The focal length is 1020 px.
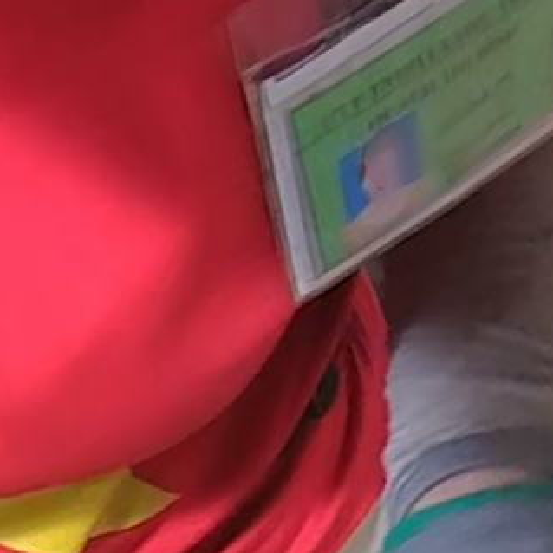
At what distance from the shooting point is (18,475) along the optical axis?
237 mm

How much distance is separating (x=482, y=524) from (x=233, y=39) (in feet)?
0.42

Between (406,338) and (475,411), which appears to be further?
(406,338)

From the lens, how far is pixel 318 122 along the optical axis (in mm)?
216

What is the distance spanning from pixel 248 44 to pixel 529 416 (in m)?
0.13

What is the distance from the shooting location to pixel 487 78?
0.25 meters

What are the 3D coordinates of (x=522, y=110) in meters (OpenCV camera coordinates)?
(0.063, -0.042, 0.258)

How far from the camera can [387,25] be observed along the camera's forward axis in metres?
0.21

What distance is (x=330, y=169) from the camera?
227 millimetres

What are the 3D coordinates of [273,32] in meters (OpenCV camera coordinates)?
(-0.001, -0.047, 0.198)

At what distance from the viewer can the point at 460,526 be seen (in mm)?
242

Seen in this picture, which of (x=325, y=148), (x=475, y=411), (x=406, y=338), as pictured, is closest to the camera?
(x=325, y=148)

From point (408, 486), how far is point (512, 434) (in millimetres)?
32

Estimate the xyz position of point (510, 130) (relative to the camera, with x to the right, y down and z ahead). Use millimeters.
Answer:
(60, -37, 260)

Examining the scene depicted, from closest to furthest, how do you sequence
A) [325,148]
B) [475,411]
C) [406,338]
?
1. [325,148]
2. [475,411]
3. [406,338]

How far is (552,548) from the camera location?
0.768ft

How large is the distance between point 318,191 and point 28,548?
145 millimetres

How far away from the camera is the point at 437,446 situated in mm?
272

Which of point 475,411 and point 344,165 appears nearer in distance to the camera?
point 344,165

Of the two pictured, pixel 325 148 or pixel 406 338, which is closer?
pixel 325 148

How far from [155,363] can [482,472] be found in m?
0.09

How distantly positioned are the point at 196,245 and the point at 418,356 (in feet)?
0.35

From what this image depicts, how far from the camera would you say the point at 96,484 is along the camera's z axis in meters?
0.30
